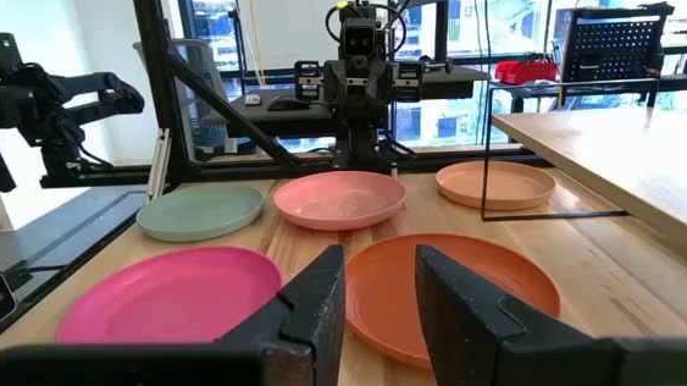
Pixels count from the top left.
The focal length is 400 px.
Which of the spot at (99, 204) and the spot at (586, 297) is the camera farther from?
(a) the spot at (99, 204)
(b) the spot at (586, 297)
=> (a)
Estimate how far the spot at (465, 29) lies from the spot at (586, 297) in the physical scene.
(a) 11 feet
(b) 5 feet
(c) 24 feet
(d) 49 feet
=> (a)
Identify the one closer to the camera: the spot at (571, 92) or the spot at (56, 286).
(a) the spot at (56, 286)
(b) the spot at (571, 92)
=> (a)
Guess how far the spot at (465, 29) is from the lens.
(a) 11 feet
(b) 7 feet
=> (a)
